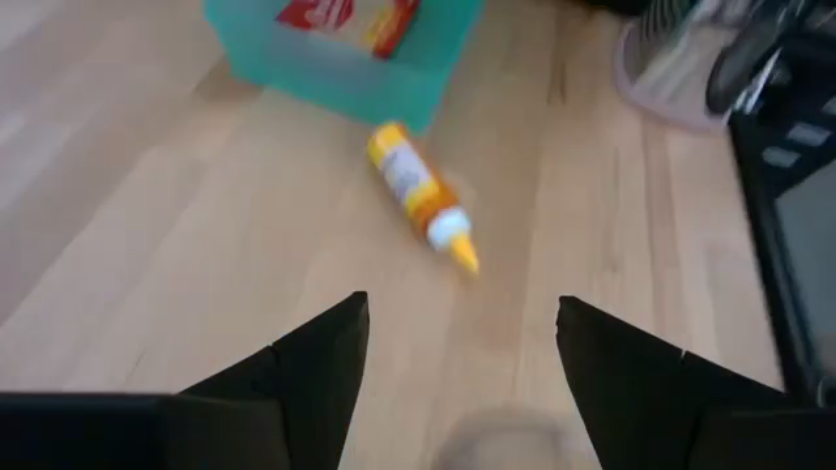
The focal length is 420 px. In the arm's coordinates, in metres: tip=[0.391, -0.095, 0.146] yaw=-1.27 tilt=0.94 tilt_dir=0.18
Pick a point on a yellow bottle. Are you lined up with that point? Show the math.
Yellow bottle: pixel (427, 200)
Where the gripper would land, going straight down: (393, 422)
Gap right in the picture ≈ 0.013 m
Gap up in the picture ≈ 0.132 m
Picture right, in the arm's axes = (cos(yaw), sin(yaw)) = (cos(-1.27), sin(-1.27)) = (0.296, -0.955)
Picture up, in the arm's axes = (-sin(yaw), cos(yaw)) = (0.955, 0.296)
Move = gap right × picture right + gap up × picture up = 0.013 × (0.296, -0.955) + 0.132 × (0.955, 0.296) = (0.130, 0.027) m
Target = tip + move = (0.391, -0.095) + (0.130, 0.027) = (0.521, -0.068) m
Length of the move = √(0.130² + 0.027²) = 0.133 m
Lined up (within 0.02 m)? 0.133 ≥ 0.02, so no
